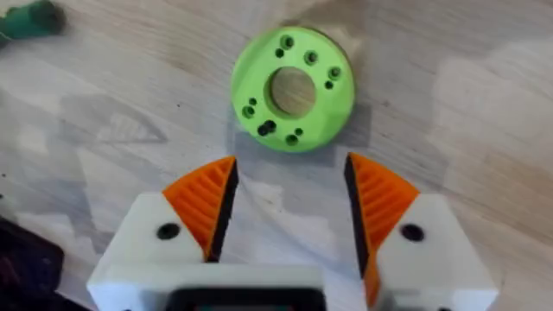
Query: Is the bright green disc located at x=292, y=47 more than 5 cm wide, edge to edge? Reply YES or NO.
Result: YES.
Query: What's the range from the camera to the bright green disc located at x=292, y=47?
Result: Approximately 21.4 cm.
